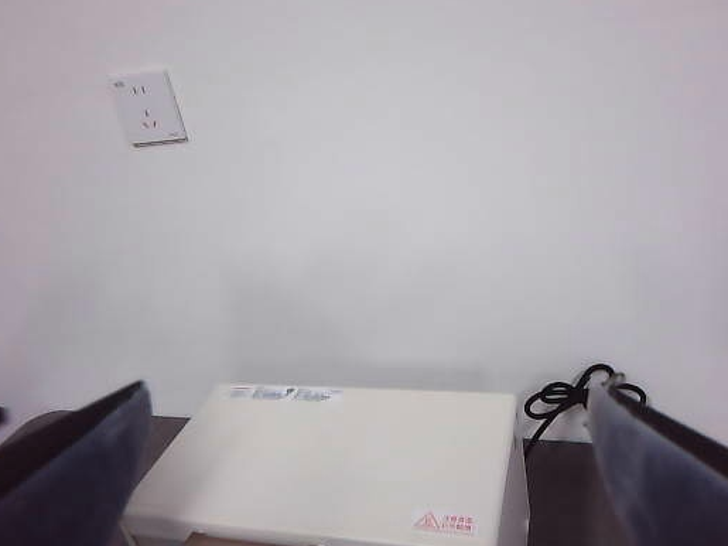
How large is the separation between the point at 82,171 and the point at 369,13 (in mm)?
449

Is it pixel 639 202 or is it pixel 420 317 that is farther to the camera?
pixel 420 317

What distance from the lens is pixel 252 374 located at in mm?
959

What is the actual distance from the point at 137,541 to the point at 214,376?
38.2 cm

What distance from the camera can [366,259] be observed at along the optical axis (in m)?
0.816

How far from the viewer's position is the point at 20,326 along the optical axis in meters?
1.038

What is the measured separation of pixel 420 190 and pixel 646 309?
11.87 inches

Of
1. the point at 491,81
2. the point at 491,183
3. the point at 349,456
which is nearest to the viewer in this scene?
the point at 349,456

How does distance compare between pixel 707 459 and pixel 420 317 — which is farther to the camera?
pixel 420 317

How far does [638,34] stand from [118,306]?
0.774m

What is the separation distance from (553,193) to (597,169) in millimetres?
52

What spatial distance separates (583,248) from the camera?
2.408 feet

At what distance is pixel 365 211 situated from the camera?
0.785m

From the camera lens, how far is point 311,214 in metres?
0.807

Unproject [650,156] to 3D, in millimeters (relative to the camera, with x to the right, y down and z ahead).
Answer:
(302, -123, 668)

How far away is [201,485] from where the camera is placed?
2.010 feet

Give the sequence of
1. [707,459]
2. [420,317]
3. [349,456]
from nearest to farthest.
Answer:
[707,459] < [349,456] < [420,317]

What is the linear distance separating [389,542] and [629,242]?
0.427m

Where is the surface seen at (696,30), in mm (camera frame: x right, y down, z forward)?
(315, -231, 603)

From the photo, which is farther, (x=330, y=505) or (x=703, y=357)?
(x=703, y=357)

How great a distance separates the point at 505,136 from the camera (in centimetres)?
69.7

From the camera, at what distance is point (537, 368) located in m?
0.825

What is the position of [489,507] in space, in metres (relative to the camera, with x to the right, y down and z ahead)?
(0.105, 0.195, 0.530)
